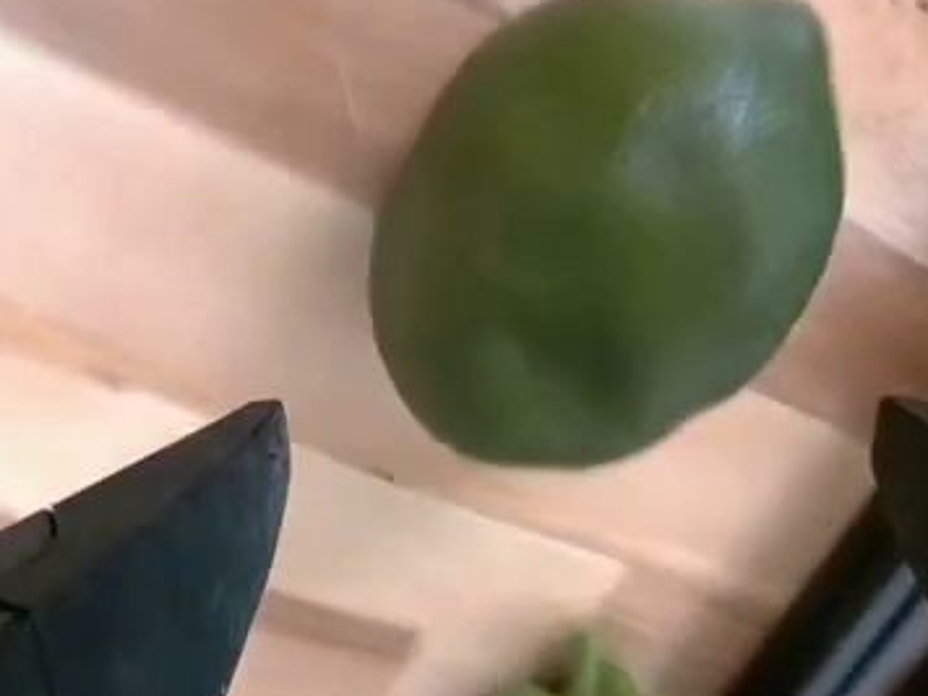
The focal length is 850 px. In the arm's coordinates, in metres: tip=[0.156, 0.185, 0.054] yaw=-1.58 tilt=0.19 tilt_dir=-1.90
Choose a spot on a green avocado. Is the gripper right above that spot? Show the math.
Green avocado: at (603, 220)
Where the gripper would land: (543, 319)
Error right in the image ≈ 0.009 m
Error up in the image ≈ 0.018 m
Image right, in the arm's axes = (cos(yaw), sin(yaw)) = (cos(-1.58), sin(-1.58)) = (-0.009, -1.000)
Image up, in the arm's axes = (-sin(yaw), cos(yaw)) = (1.000, -0.009)
Move = error right * image right + error up * image up = 0.009 * (-0.009, -1.000) + 0.018 * (1.000, -0.009) = (0.018, -0.009) m
Target = tip + move = (0.156, 0.185) + (0.018, -0.009) = (0.174, 0.176) m
Length of the move = sqrt(0.018^2 + (-0.009)^2) = 0.02012 m
Lined up (within 0.02 m)? 0.02012 >= 0.02, so no
